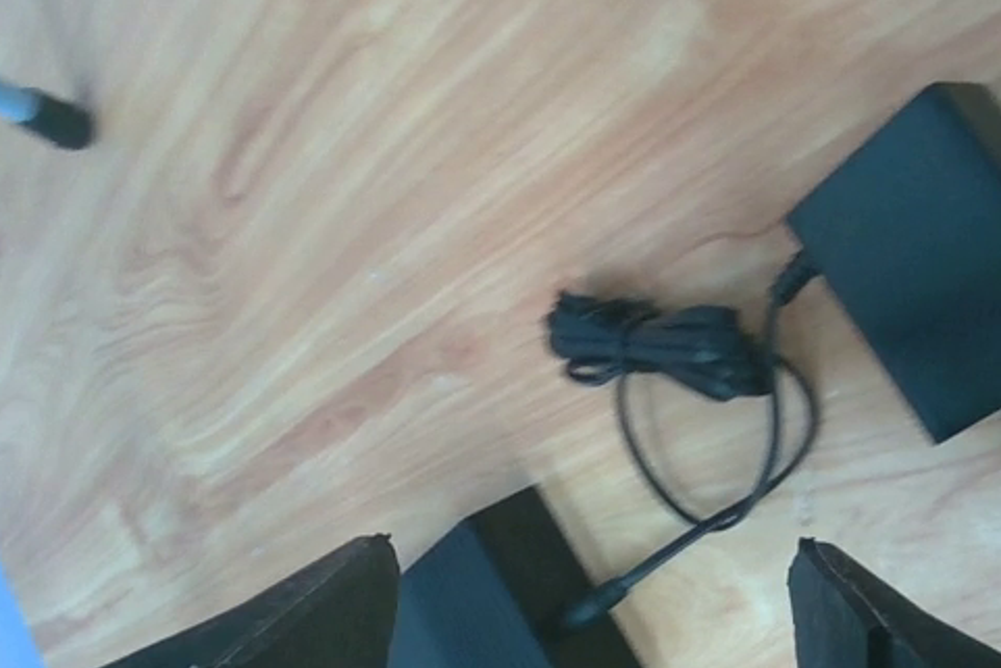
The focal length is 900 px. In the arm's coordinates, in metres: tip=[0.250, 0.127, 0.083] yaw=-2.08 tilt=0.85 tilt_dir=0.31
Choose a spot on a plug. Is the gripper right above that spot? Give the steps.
Plug: at (985, 292)
Going straight down, the gripper lands at: (789, 455)
Offset right in the image ≈ 0.046 m
Offset up in the image ≈ 0.044 m
Image right, in the arm's axes = (cos(yaw), sin(yaw)) = (cos(-2.08), sin(-2.08)) = (-0.487, -0.873)
Image up, in the arm's axes = (-sin(yaw), cos(yaw)) = (0.873, -0.487)
Move = offset right × image right + offset up × image up = 0.046 × (-0.487, -0.873) + 0.044 × (0.873, -0.487) = (0.016, -0.062) m
New position = tip + move = (0.250, 0.127) + (0.016, -0.062) = (0.266, 0.065) m
Length of the move = √(0.016² + (-0.062)²) = 0.064 m
Lined up (within 0.02 m)? 0.064 ≥ 0.02, so no
